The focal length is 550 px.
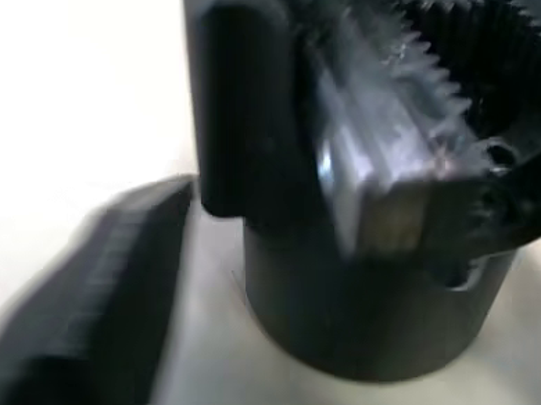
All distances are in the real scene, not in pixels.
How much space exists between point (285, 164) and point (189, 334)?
0.154 ft

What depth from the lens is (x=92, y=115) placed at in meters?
0.133

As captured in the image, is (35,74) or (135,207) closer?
(135,207)

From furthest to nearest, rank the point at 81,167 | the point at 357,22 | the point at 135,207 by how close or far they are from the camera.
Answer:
the point at 81,167, the point at 135,207, the point at 357,22

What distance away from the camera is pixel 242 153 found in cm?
6.3

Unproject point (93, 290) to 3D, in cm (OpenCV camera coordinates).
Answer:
(-2.0, 1.0, 6.8)

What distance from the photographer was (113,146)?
125 mm

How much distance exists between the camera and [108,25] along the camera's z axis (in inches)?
6.34

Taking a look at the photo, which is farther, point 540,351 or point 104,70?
point 104,70

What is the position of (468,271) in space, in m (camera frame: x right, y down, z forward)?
(0.027, 0.009, 0.072)

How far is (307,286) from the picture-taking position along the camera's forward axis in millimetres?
82

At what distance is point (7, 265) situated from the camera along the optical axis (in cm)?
10.3

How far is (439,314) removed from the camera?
0.266 ft

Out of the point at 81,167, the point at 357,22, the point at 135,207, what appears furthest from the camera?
the point at 81,167

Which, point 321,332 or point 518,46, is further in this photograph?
point 321,332

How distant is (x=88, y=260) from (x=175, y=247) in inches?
0.71

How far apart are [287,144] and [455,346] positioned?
0.050 metres

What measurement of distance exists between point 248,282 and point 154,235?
2.7cm

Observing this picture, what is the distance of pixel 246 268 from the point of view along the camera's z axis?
10.1 cm

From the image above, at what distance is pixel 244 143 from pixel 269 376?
0.157ft

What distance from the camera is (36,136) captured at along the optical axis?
12.8 centimetres

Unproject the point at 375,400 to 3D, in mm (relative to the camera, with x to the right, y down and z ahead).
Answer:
(17, 32, 90)

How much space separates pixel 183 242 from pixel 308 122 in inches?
1.69
